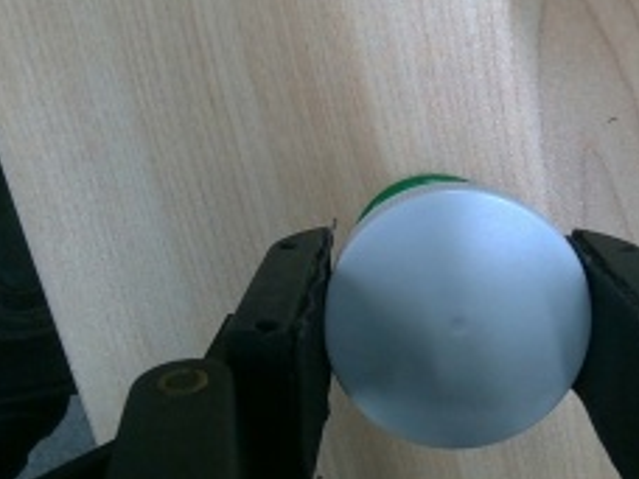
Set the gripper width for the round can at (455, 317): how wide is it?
3.9 cm
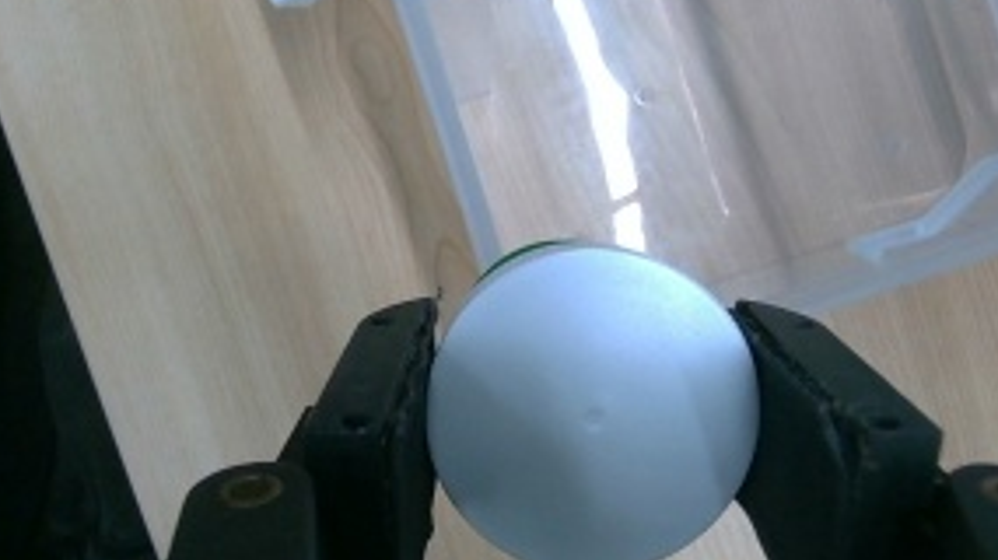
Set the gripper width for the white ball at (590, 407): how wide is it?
3.9 cm
